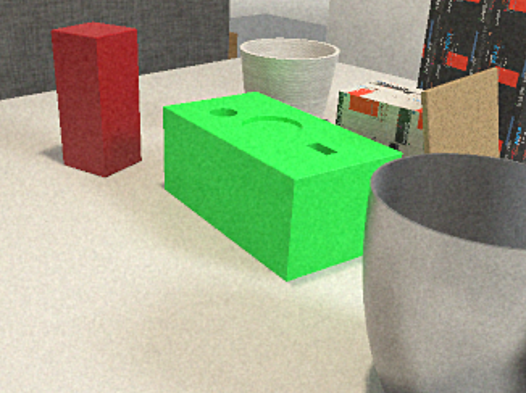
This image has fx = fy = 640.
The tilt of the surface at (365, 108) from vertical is 1°.
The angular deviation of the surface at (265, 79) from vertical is 8°.
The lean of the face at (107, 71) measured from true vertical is 0°.
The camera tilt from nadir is 65°.
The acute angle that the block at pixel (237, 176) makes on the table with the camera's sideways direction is 54°.
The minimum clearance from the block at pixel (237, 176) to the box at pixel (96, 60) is 5.0 cm.
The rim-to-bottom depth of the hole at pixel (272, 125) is 0.3 cm.
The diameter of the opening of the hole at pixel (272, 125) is 4.0 cm.
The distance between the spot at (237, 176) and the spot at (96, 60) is 14.9 cm.
